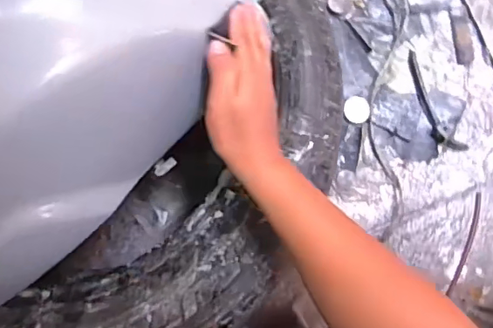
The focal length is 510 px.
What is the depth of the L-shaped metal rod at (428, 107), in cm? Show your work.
Opposite edges: (411, 49), (447, 148)
Actual span ≈ 16.5 cm
Apparent span = sqrt((447 - 411)^2 + (148 - 49)^2) = 105 px
Depth = focal length * actual span / apparent span = 510 * 16.5 / 105 = 80.1 cm
